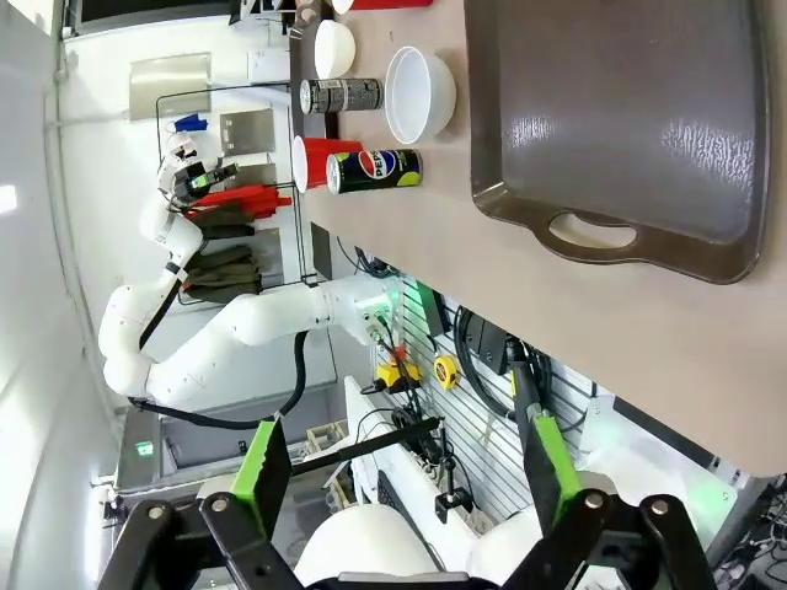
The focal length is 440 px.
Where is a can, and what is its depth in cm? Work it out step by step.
Pixel: (391, 169)
Endpoints: (328, 174), (421, 165)
Apparent size = sqrt((421 - 328)^2 + (174 - 165)^2) = 93 px
Real size ≈ 12.0 cm
Distance = focal length * real size / apparent size = 440 * 12.0 / 93 = 56.8 cm
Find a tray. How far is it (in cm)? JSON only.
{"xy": [621, 113], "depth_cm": 27.1}
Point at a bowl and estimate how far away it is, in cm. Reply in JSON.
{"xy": [411, 101], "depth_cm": 50.4}
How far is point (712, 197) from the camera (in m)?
0.222
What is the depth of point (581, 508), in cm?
9.0
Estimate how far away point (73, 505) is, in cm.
251.0
